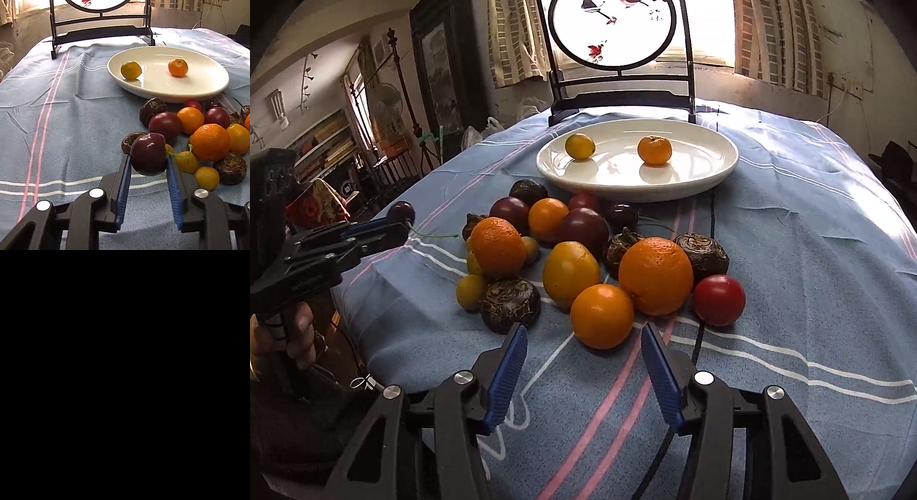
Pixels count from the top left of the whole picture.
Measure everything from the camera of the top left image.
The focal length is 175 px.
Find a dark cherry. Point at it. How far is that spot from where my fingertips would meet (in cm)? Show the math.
Where the fingertips would meet: pixel (147, 162), depth ≈ 13.1 cm
Dark cherry: pixel (148, 154), depth ≈ 11.0 cm
Forward = object depth − fingertip depth = 11.0 − 13.1 = -2.1 cm
Right of the fingertips ≈ 0.0 cm
Down from the fingertips ≈ -1.1 cm
Total distance = √(forward² + right² + down²) = √((-2.1)² + 0.0² + (-1.1)²) = 2.4 cm
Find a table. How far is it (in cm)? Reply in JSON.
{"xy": [36, 130], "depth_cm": 22.7}
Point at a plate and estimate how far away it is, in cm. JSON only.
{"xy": [207, 94], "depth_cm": 26.6}
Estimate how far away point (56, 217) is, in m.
0.062
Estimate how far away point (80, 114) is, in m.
0.259
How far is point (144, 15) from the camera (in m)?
0.563
